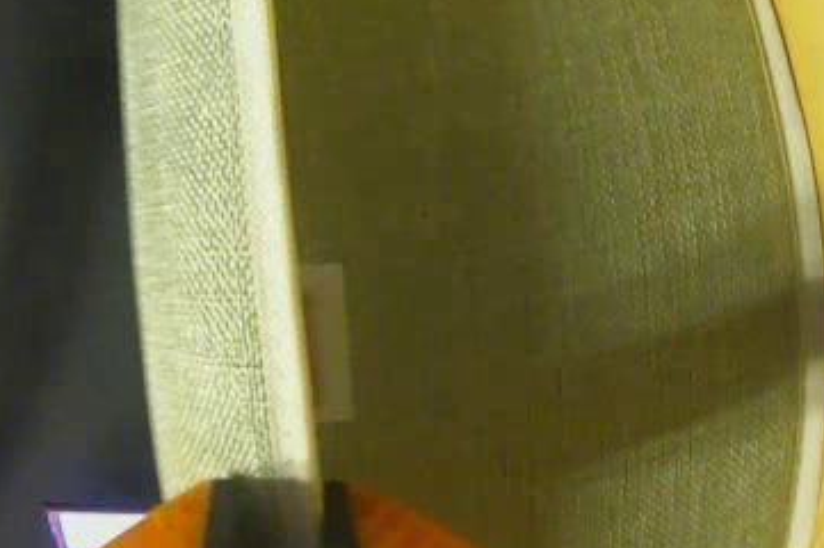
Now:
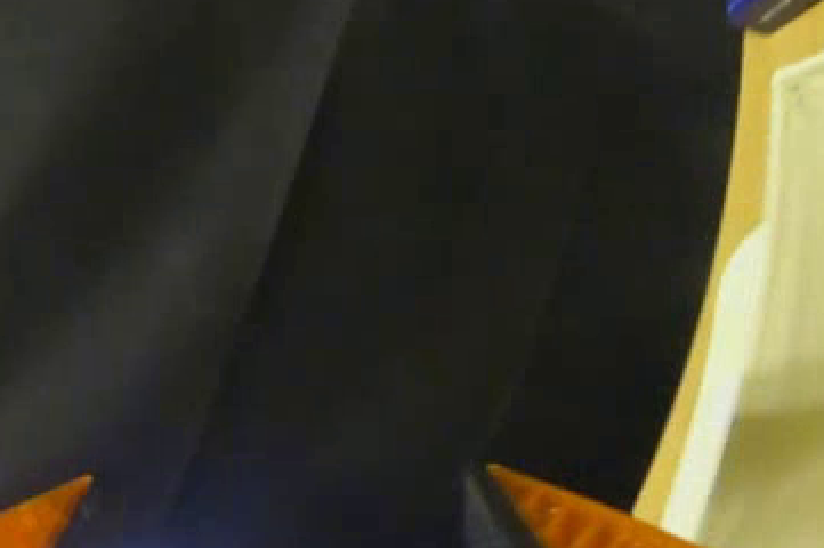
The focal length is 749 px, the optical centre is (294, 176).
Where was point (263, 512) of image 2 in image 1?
hidden
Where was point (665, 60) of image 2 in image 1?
out of view
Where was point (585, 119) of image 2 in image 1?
hidden
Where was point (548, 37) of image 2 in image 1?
out of view
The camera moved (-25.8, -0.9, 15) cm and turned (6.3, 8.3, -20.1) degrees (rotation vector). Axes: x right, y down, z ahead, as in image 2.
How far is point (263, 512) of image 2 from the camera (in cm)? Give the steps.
Same point in image 1: hidden, so can't triangulate
Depth ≈ 81.8 cm
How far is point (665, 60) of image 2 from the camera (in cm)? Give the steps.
Same point in image 1: out of view, so can't triangulate
Depth ≈ 91.1 cm
